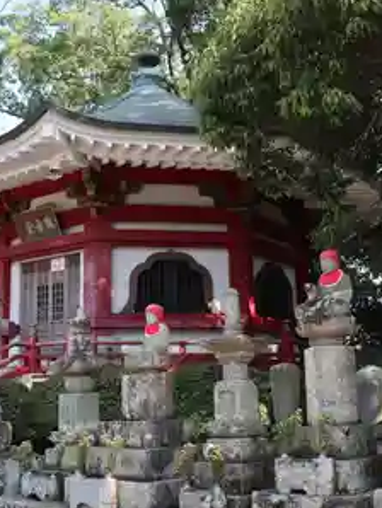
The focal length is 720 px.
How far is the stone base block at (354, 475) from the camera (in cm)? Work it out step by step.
Opposite edges: (335, 476), (373, 477)
Real size ≈ 27.9 cm
Apparent size = sqrt((373 - 335)^2 + (477 - 476)^2) = 38 px
Distance from the camera = focal length * real size / apparent size = 720 * 27.9 / 38 = 528.6 cm
